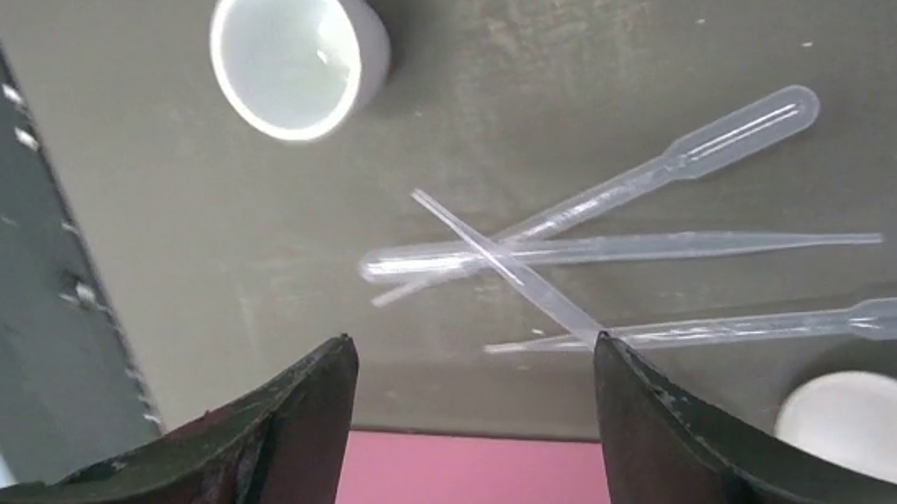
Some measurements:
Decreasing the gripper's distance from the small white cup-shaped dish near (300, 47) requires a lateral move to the left.
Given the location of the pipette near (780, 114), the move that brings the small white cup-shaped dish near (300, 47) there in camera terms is 14 cm right, 2 cm down and 2 cm back.
